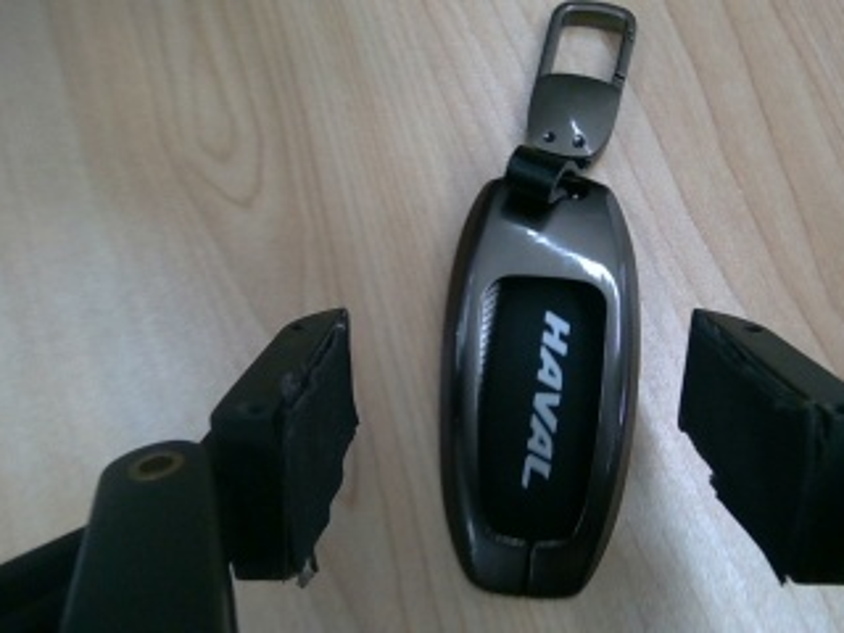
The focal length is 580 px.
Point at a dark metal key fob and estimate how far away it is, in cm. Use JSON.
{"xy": [542, 346], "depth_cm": 12.1}
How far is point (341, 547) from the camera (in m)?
0.131
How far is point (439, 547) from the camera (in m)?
0.130
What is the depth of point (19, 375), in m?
0.139
